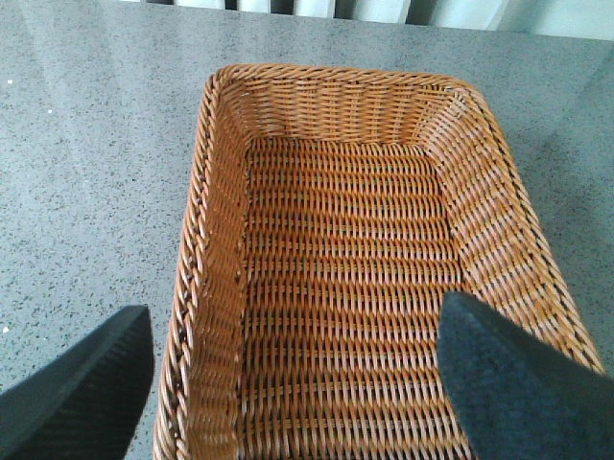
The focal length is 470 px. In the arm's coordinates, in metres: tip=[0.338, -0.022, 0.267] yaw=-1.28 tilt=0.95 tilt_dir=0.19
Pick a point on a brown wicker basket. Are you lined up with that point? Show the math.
Brown wicker basket: at (357, 194)
Going straight down, the gripper lands at: (248, 449)
Gap right in the picture ≈ 0.076 m
Gap up in the picture ≈ 0.196 m
Picture right, in the arm's axes = (cos(yaw), sin(yaw)) = (cos(-1.28), sin(-1.28)) = (0.287, -0.958)
Picture up, in the arm's axes = (-sin(yaw), cos(yaw)) = (0.958, 0.287)
Move = gap right · picture right + gap up · picture up = 0.076 · (0.287, -0.958) + 0.196 · (0.958, 0.287) = (0.210, -0.017) m
Goal = tip + move = (0.338, -0.022) + (0.210, -0.017) = (0.548, -0.039) m
Distance to move = √(0.210² + (-0.017)²) = 0.211 m
Lined up (within 0.02 m)? 0.211 ≥ 0.02, so no
